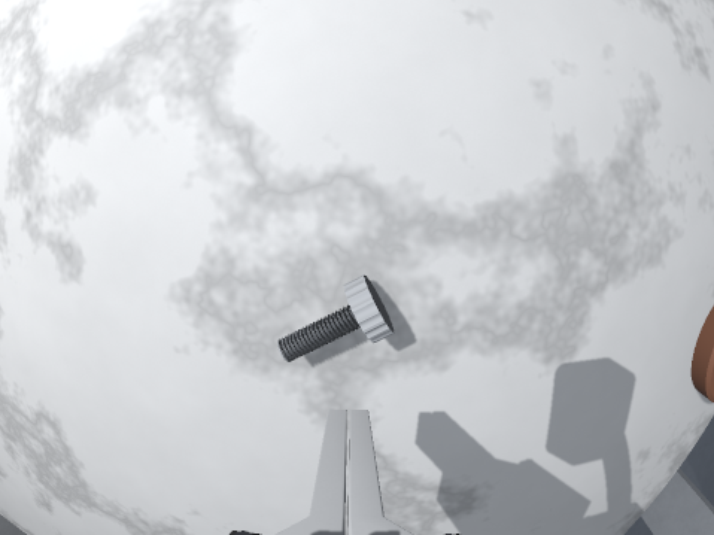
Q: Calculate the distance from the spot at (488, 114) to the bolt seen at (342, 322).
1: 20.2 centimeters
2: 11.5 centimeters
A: 2: 11.5 centimeters
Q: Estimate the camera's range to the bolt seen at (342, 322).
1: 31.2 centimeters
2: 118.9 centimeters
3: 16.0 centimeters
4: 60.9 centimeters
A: 3: 16.0 centimeters
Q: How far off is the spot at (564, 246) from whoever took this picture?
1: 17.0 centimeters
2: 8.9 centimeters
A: 1: 17.0 centimeters
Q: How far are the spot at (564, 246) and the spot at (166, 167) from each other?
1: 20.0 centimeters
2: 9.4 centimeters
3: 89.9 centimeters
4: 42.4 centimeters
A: 1: 20.0 centimeters
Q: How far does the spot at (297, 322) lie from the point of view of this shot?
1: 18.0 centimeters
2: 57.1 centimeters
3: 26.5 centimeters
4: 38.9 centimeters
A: 1: 18.0 centimeters
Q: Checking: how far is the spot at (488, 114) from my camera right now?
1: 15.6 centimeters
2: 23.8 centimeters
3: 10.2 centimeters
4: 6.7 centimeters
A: 1: 15.6 centimeters
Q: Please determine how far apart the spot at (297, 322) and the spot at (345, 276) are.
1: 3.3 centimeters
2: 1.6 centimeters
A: 1: 3.3 centimeters
